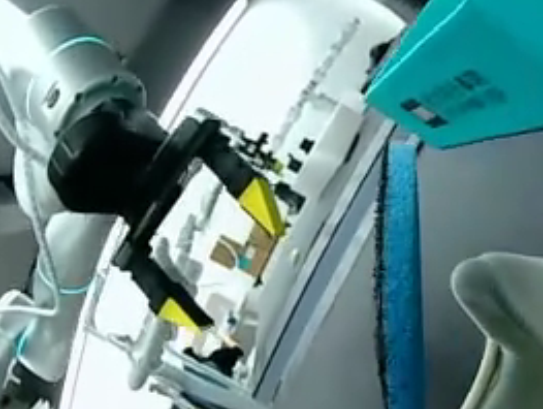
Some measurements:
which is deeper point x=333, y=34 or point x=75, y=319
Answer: Point x=333, y=34.
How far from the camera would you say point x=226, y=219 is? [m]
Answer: 4.57 metres.
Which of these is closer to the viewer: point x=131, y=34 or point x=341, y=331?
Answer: Point x=341, y=331.
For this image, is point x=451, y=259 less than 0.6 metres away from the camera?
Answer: Yes.
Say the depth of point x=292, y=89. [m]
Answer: 4.70 metres.
